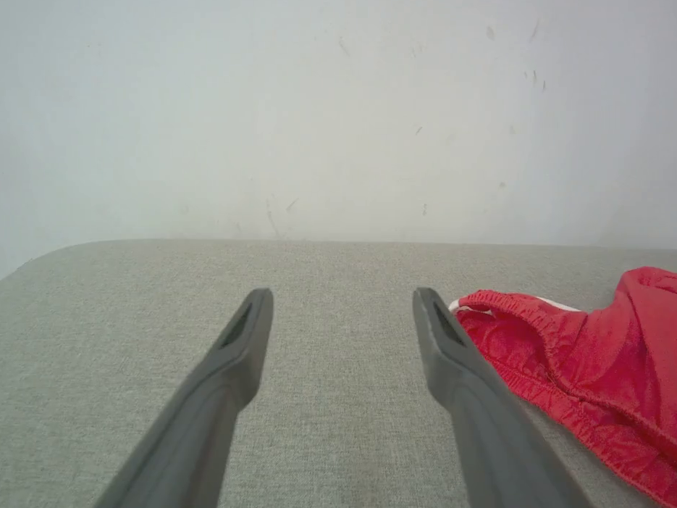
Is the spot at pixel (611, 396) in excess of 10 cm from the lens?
Yes
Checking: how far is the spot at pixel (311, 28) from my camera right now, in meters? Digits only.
0.486
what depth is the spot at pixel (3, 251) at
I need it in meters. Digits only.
0.652
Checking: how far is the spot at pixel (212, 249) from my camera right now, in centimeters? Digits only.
43.7
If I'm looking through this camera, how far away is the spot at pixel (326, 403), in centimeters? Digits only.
22.9
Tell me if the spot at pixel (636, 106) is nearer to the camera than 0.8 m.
Yes
